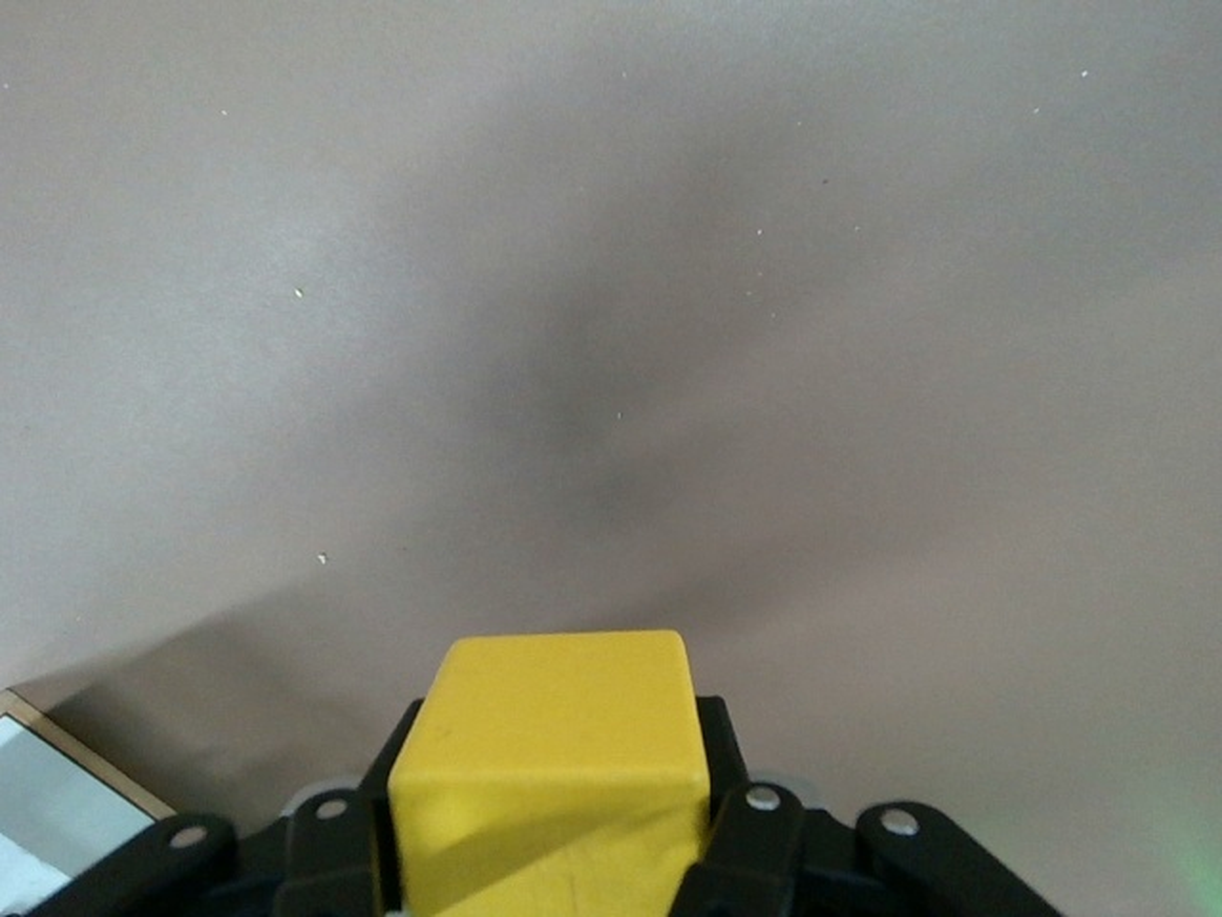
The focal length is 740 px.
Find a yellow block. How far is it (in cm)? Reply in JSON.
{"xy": [548, 778], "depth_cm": 12.0}
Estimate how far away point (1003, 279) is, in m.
0.28
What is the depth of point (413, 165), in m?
0.29
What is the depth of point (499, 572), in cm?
39.9
